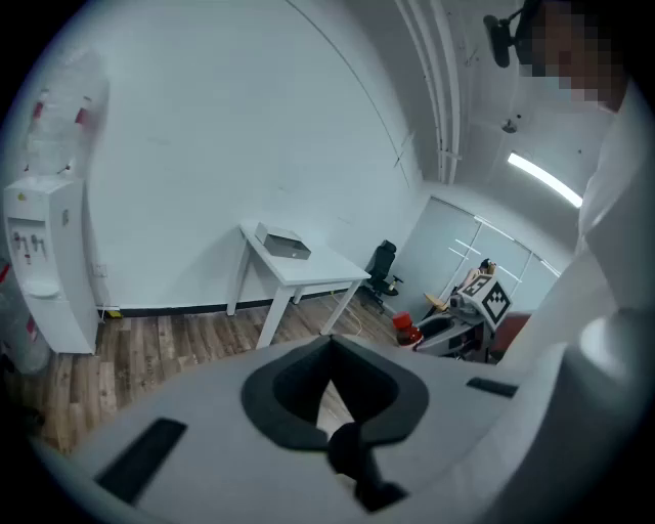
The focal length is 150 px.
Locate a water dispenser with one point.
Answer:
[36, 266]

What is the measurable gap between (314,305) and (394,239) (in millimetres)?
1827

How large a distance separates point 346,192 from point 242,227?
855 mm

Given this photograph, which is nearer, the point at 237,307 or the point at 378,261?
the point at 237,307

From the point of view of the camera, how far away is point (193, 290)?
0.729 meters

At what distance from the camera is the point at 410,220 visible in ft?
7.962

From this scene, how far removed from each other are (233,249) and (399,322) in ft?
2.952

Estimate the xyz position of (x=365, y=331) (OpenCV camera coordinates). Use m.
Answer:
(0.417, 0.802, 1.664)

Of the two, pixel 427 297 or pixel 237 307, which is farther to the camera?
pixel 427 297

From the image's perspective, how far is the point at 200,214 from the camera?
0.584m

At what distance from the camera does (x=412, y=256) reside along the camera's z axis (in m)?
2.430

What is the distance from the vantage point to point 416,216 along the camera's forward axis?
2.376m

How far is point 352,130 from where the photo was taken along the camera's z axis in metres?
0.882

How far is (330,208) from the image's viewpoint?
3.845ft

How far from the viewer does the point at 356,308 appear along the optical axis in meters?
1.999

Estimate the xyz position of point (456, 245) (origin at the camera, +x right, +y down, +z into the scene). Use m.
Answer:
(2.020, -0.260, 2.041)

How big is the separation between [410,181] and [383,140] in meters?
1.066

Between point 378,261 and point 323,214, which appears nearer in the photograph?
point 323,214
